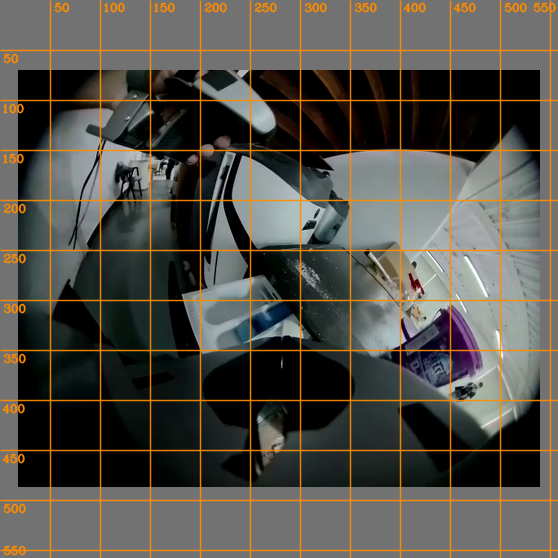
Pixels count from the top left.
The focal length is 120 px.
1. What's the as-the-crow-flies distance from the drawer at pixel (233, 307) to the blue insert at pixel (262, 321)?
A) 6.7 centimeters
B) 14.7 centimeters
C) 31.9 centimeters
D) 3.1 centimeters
A
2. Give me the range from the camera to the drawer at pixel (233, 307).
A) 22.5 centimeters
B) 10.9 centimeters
A
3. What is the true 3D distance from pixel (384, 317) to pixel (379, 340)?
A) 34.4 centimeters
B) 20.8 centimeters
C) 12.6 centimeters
C
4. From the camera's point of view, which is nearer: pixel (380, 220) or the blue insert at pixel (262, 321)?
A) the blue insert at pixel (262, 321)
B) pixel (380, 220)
A
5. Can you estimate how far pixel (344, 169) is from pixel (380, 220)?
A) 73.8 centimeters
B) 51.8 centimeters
A
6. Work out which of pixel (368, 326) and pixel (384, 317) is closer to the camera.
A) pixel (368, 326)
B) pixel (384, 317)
A
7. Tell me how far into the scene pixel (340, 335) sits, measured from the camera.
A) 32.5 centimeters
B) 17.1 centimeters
B
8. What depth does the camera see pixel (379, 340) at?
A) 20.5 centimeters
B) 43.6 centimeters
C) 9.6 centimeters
A
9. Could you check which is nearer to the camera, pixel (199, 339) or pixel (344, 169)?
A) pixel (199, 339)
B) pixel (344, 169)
A
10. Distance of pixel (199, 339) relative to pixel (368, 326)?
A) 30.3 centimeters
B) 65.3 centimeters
A
